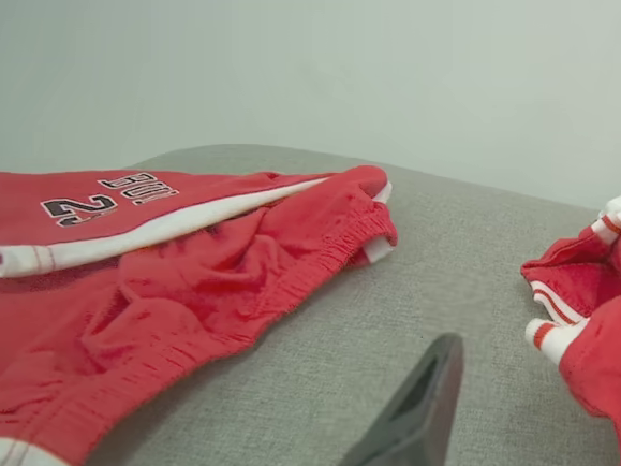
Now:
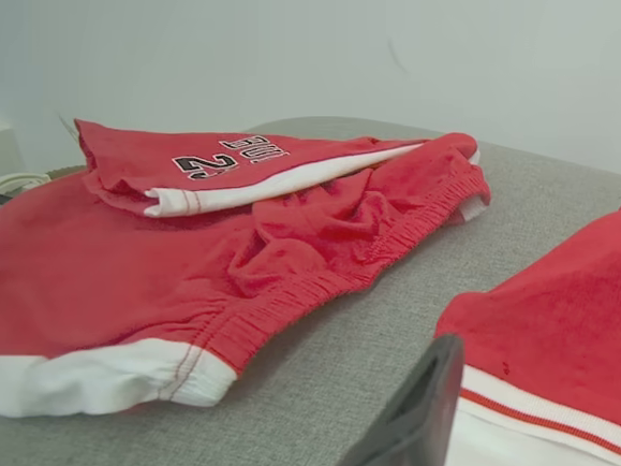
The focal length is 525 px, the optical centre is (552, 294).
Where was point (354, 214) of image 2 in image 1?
[240, 262]
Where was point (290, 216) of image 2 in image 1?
[160, 270]
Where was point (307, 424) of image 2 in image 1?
out of view
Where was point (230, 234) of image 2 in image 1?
[88, 294]
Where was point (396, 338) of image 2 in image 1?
[279, 406]
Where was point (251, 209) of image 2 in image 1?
[118, 263]
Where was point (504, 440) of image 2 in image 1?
out of view
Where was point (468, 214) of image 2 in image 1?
[373, 255]
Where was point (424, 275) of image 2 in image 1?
[318, 328]
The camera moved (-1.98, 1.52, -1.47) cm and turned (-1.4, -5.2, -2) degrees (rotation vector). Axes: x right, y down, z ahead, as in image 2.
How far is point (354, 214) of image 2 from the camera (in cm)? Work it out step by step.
In image 1: (240, 262)
Lens distortion: small
Corrected for the turn = (240, 262) rotated by (1.4, 5.2, 2) degrees = (302, 241)
Disparity in x = 302 - 354 = -52 px
Pixels from centre = 302 - 552 = -250 px
Depth = (focal length × move right - pixels from centre × move ahead) / disparity = (525 × (-1.98) - (-250) × (-1.47)) / (-52) = (-1039.5 - 367.5) / (-52) = -1407 / (-52) = 27.1 cm
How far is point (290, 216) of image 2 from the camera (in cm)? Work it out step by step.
In image 1: (160, 270)
Lens distortion: too large to triangulate
Estimated depth ≈ 23.7 cm
